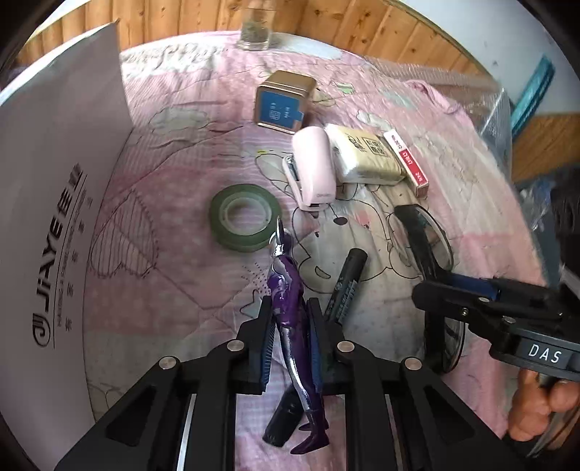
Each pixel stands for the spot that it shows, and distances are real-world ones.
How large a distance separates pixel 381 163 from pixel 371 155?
0.039 feet

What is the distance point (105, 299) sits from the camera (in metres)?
0.101

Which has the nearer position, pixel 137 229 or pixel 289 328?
pixel 289 328

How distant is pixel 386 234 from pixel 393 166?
0.211 ft

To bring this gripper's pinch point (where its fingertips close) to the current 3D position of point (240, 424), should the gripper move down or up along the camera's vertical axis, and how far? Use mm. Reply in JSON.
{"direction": "down", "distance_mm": 65}

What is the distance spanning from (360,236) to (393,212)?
50 millimetres

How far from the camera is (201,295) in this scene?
4.70 inches

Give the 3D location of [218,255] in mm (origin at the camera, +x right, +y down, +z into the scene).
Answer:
(-44, 6, 132)

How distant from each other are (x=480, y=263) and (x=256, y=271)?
0.842 feet

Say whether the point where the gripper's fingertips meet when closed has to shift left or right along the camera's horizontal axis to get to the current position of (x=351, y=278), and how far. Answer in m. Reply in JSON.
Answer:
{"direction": "right", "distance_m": 0.039}

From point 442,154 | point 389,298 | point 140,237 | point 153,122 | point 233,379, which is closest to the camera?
point 233,379

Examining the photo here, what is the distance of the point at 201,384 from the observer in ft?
0.184

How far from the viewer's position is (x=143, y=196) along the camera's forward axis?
135 millimetres

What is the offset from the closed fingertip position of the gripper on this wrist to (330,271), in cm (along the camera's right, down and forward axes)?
(2.7, -1.8, 1.6)

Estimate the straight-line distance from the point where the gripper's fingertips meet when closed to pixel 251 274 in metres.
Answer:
0.029

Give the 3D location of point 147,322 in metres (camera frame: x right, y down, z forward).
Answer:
(-0.082, 0.044, 0.104)

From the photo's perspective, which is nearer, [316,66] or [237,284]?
[237,284]

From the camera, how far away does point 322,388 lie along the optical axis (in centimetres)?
6.5

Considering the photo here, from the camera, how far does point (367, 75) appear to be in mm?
362

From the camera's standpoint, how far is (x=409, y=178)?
0.190 meters

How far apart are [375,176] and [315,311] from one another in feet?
0.432

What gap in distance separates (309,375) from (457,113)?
0.763 m

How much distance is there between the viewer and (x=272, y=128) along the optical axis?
195 millimetres

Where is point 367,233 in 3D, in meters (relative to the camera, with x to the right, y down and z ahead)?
(0.060, -0.009, 0.166)

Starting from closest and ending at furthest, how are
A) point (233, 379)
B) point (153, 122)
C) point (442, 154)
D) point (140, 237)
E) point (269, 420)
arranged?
1. point (233, 379)
2. point (269, 420)
3. point (140, 237)
4. point (153, 122)
5. point (442, 154)

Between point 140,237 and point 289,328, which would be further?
point 140,237

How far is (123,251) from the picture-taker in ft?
0.380
